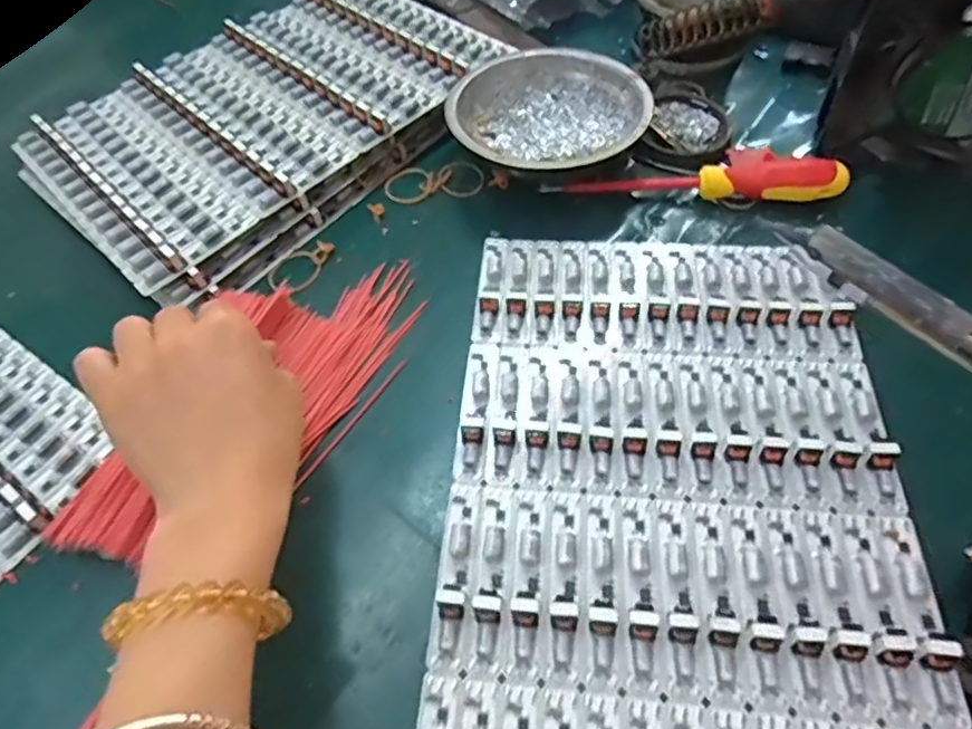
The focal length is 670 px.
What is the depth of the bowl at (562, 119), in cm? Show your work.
Edge pixels: (444, 111), (653, 111)
True size ≈ 14.2 cm
Size in pixels = 653 - 444 = 209 px
Depth = focal length · true size / size in pixels = 670 · 14.2 / 209 = 45.5 cm
